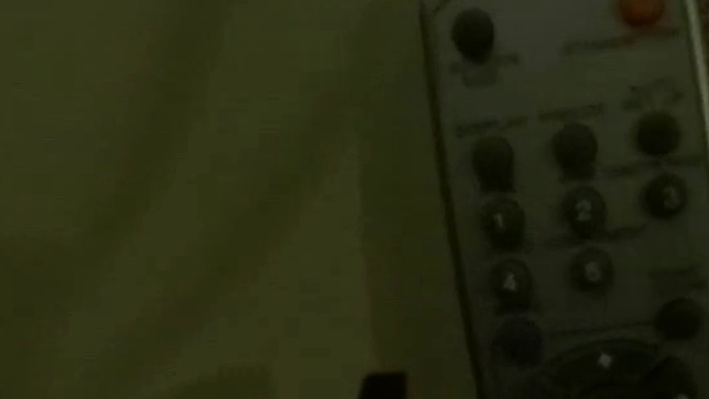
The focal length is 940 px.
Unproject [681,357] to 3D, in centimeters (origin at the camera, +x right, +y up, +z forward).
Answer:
(5.4, -2.6, 14.8)

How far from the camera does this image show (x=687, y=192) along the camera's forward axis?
0.145m

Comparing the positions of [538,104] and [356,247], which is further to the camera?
[356,247]

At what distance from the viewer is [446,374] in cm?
17.3

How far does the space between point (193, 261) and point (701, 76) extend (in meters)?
0.097

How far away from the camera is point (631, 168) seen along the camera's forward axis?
0.147 meters

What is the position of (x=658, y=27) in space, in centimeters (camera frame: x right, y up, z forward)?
(4.8, 2.7, 14.5)

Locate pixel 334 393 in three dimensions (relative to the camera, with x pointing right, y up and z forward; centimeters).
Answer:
(-0.4, -3.7, 17.9)

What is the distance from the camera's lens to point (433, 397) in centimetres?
17.4

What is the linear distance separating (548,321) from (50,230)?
0.095 m

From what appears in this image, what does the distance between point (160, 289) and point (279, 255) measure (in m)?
0.025

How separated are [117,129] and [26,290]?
0.038 meters

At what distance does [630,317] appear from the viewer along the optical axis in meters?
0.149

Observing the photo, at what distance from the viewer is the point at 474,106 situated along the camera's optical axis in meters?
0.151

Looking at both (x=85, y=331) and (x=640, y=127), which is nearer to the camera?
(x=640, y=127)

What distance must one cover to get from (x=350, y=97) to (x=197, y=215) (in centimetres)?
3.6

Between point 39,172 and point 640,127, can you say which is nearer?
point 640,127

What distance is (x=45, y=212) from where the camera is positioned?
18.5 cm

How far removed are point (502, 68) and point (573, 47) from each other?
0.012 m

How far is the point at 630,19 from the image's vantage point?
0.480 ft

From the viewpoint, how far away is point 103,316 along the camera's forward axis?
0.187m
